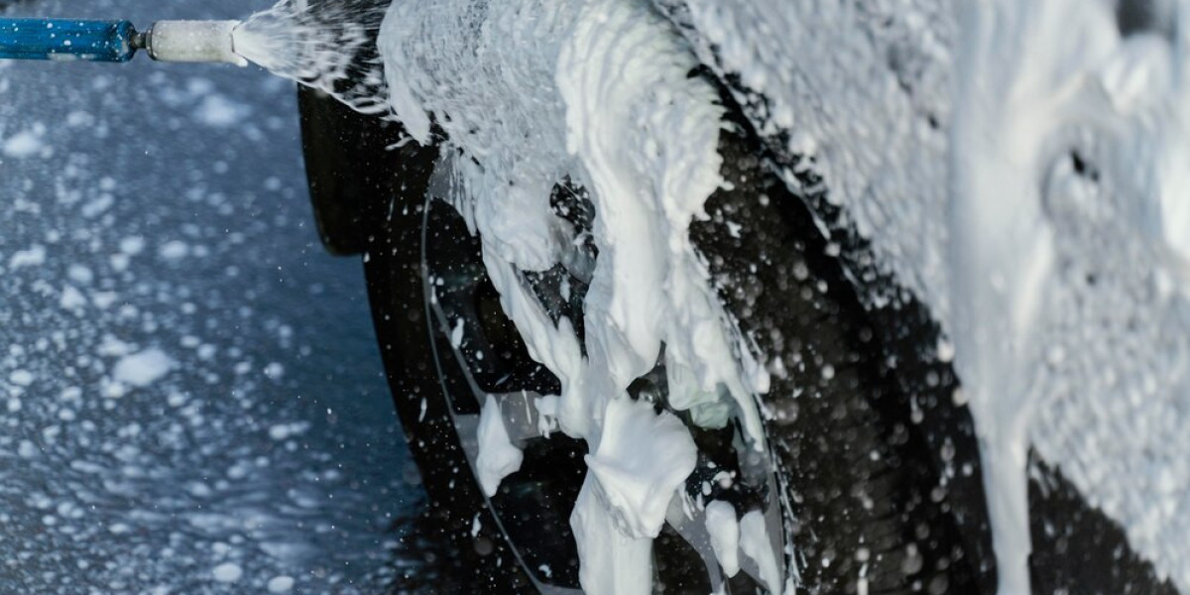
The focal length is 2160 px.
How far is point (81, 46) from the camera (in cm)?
177.1
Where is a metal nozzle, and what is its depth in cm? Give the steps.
Position in the image: (190, 42)
Endpoints: (132, 40), (234, 43)
Span in pixels = sqrt((234 - 132)**2 + (43 - 40)**2) = 102 px
True span ~ 8.5 cm
Depth = focal length * true span / span in pixels = 2160 * 8.5 / 102 = 180.0 cm
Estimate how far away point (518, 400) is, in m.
1.746
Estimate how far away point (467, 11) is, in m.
1.521
